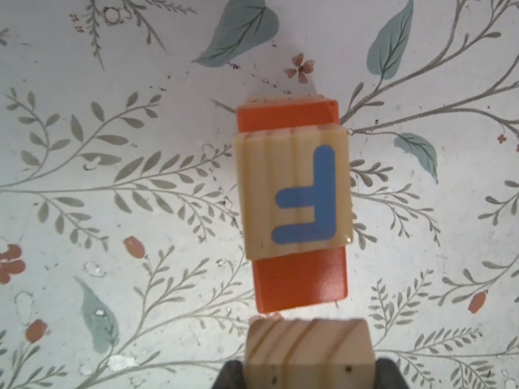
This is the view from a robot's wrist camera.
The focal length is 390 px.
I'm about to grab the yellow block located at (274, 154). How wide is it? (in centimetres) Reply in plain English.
The real-world width of the yellow block located at (274, 154) is close to 2.8 cm.

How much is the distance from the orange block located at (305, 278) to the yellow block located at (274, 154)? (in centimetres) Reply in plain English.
As the crow flies, the orange block located at (305, 278) to the yellow block located at (274, 154) is 4.3 cm.

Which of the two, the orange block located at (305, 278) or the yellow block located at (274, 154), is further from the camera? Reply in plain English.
Of the orange block located at (305, 278) and the yellow block located at (274, 154), the more remote from the camera is the orange block.

